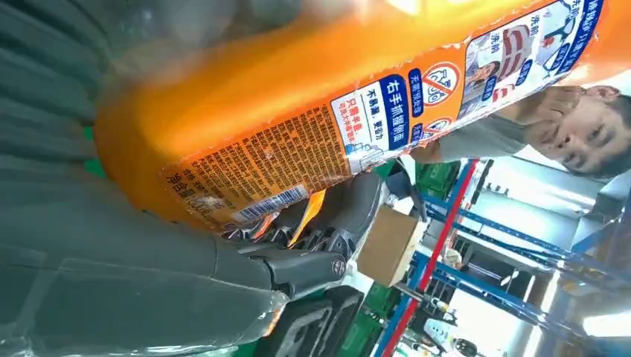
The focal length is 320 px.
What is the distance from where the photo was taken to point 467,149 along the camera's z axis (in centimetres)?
100.5

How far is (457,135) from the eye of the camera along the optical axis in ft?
3.277

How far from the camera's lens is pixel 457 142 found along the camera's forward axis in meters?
1.006
